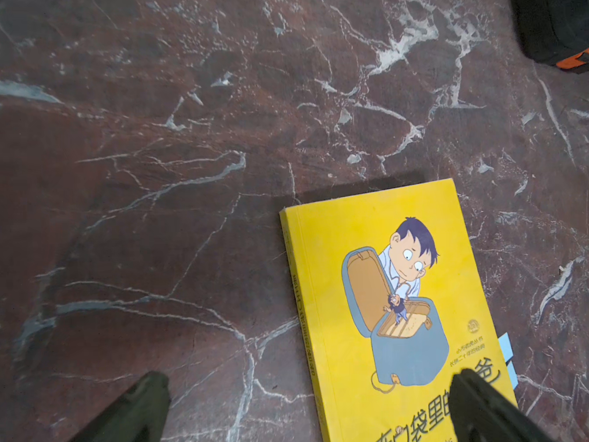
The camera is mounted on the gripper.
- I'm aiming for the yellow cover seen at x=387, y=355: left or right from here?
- Right.
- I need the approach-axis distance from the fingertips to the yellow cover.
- ~0.074 m.
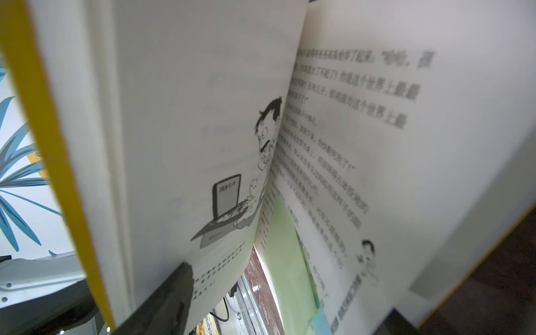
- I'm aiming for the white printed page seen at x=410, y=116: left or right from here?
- Right.
